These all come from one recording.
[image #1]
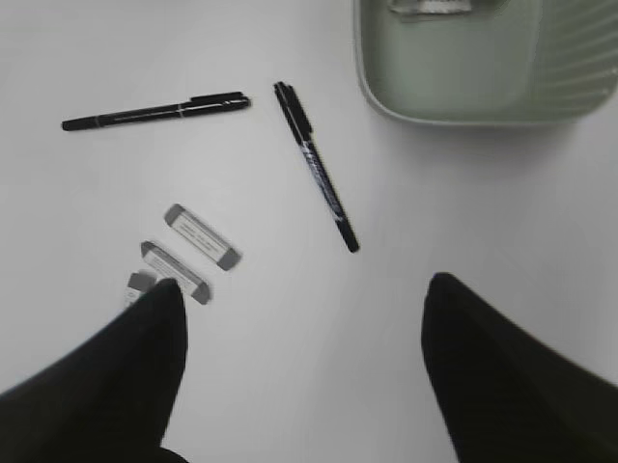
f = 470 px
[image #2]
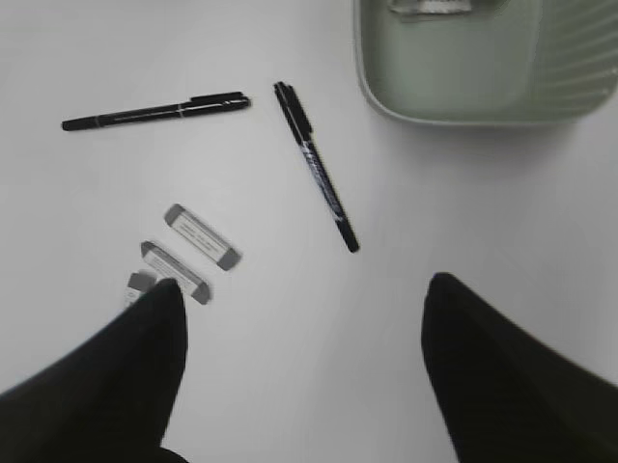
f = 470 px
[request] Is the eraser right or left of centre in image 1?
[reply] Left
